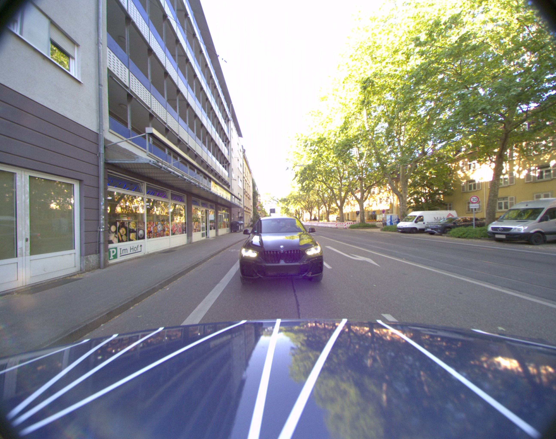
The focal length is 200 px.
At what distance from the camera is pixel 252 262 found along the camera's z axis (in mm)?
4291

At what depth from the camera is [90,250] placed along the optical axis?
5374 millimetres

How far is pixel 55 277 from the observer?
4620 millimetres

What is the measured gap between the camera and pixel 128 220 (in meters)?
15.7

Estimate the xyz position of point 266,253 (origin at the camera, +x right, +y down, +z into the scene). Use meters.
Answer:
(-0.25, 0.67, 4.04)

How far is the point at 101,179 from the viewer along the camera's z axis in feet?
18.7

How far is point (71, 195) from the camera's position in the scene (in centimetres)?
502

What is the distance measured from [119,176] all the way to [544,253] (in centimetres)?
1802

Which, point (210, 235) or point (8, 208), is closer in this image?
point (8, 208)

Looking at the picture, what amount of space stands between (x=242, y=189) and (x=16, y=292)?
32174mm

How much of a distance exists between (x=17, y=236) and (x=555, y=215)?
21802mm

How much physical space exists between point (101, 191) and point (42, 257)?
215cm

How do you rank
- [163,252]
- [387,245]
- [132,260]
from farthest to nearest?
[387,245], [163,252], [132,260]

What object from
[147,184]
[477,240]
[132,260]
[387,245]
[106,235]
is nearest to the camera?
[106,235]

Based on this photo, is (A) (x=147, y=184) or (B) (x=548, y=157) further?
(B) (x=548, y=157)

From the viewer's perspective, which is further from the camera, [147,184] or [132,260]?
[147,184]

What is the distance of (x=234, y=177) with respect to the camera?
1070 inches

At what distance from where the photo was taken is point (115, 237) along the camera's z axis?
251 inches

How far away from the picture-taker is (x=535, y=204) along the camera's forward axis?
11430 millimetres

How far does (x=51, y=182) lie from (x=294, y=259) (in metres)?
5.89

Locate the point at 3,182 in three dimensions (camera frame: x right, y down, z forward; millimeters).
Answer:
(-5311, -747, 3760)

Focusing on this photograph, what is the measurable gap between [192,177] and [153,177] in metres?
5.78

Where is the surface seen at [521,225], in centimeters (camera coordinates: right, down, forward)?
(1364, 22, 1099)
